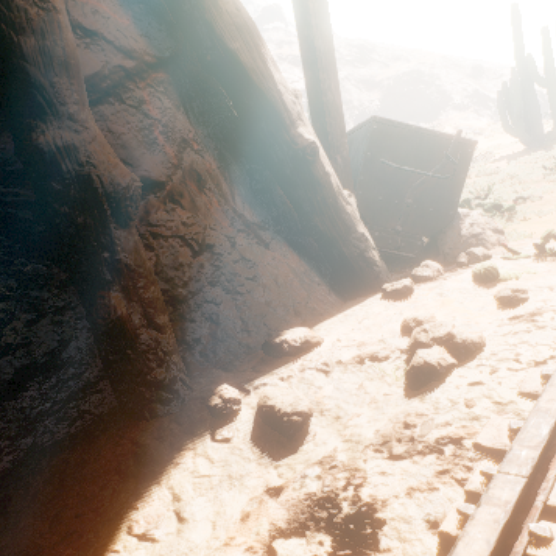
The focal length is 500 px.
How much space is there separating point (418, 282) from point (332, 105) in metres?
1.68

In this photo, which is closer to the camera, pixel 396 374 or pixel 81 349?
pixel 396 374

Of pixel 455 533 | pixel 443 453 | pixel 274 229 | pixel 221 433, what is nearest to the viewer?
pixel 455 533

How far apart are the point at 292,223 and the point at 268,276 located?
2.59ft

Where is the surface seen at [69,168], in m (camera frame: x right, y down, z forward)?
(-0.92, -0.47, 2.27)

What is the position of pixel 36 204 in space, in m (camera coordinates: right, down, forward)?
(-1.16, -0.34, 2.45)

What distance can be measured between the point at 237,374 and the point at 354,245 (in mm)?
1536

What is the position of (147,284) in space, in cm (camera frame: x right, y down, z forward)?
(-65, 4, 248)

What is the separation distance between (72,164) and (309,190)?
5.58 ft

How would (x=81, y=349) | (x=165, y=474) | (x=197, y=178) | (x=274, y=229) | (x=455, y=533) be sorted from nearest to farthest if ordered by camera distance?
(x=455, y=533)
(x=165, y=474)
(x=81, y=349)
(x=197, y=178)
(x=274, y=229)

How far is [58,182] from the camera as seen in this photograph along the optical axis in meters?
2.26

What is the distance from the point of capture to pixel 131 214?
2.40m

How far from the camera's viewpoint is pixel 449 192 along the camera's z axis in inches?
189

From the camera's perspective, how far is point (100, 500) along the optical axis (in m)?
2.08

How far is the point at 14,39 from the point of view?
7.13ft

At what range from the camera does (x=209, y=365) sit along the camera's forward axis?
296cm

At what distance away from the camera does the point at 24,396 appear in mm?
2443

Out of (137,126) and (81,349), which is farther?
(137,126)

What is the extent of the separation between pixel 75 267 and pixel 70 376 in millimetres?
652

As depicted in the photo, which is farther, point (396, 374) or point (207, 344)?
point (207, 344)

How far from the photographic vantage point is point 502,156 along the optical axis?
22.6 metres

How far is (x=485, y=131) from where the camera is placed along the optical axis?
113 feet

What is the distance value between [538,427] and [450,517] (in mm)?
429
